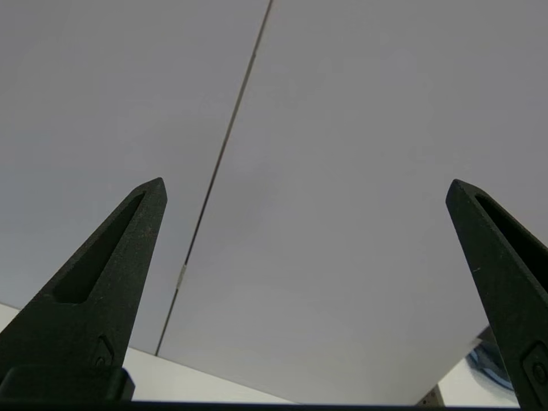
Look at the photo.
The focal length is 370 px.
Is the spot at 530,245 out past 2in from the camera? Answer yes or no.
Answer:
Yes
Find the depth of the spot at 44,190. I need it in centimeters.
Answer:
Estimated at 45.9cm.
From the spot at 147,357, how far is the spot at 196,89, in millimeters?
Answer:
About 448mm.
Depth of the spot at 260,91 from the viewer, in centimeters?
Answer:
Depth: 37.0cm.
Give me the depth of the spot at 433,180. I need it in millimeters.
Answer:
Estimated at 389mm.
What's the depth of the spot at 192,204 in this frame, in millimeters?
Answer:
The spot at 192,204 sits about 442mm away.
